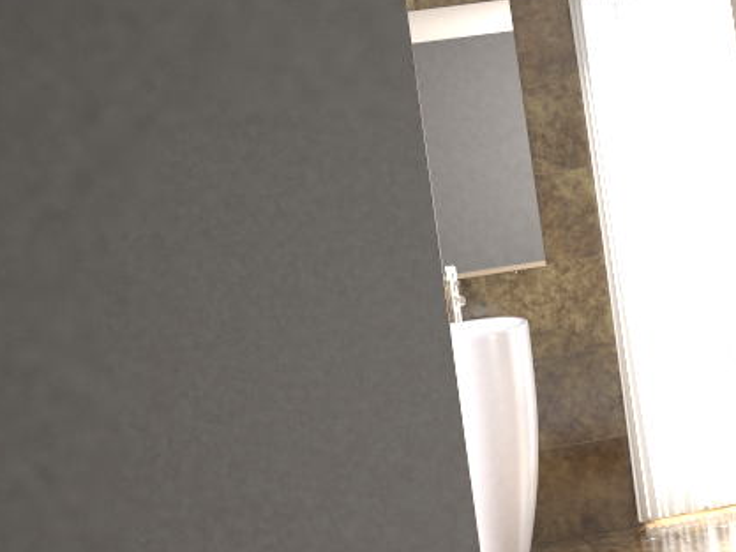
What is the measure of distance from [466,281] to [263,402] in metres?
3.96

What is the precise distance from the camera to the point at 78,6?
6.95 ft

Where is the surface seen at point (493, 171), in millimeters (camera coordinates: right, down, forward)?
(499, -416, 6082)

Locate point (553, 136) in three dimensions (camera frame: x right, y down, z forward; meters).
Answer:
(0.74, -0.56, 6.11)

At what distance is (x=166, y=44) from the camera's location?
7.02 ft

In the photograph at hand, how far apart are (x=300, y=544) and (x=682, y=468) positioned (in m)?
4.24

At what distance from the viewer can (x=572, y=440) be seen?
20.4ft

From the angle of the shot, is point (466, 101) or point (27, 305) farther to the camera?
point (466, 101)

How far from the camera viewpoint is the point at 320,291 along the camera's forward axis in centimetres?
220

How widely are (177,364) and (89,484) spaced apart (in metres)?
0.20

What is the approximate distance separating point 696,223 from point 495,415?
120 cm

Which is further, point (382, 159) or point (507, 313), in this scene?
point (507, 313)

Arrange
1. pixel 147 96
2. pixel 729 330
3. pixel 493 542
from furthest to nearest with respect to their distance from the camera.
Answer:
pixel 729 330, pixel 493 542, pixel 147 96

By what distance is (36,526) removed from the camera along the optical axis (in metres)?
2.18

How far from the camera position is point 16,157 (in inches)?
83.8

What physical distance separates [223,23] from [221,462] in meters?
0.61

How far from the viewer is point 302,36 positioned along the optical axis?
2162mm

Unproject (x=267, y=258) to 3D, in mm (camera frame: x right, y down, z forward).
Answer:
(-141, -28, 2183)

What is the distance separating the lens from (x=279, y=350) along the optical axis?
2195mm

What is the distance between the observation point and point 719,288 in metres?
6.19

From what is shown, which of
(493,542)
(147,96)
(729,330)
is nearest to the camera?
(147,96)

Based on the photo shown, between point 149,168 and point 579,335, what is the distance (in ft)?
13.8
